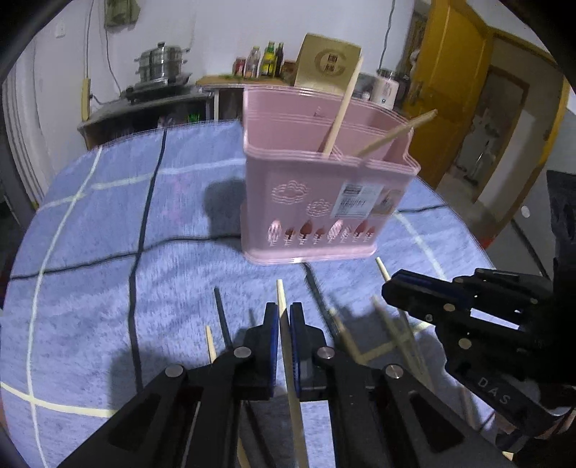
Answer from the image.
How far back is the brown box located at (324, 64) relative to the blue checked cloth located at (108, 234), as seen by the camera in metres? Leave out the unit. 0.566
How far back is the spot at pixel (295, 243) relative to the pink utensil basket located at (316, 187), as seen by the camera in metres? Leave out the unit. 0.048
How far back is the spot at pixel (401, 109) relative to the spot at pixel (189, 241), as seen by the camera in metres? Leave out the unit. 0.818
